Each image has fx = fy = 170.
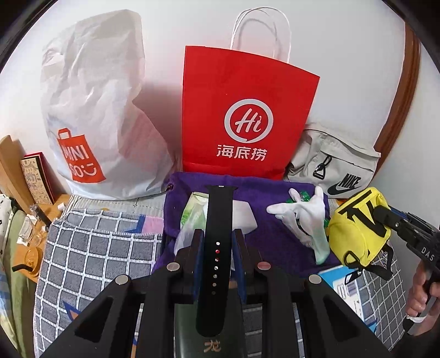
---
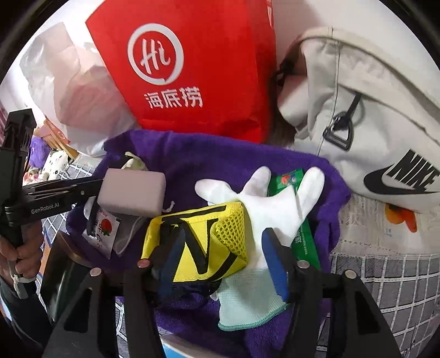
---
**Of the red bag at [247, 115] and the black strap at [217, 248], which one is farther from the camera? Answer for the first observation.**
the red bag

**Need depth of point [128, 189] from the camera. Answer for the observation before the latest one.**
~276 millimeters

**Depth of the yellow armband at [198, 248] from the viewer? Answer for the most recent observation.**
~141 millimeters

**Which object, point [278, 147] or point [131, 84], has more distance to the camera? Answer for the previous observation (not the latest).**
point [278, 147]

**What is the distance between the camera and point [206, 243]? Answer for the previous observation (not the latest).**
~122 millimeters

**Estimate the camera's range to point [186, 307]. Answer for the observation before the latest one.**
~154 millimeters

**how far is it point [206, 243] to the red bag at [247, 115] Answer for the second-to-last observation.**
~222 millimeters

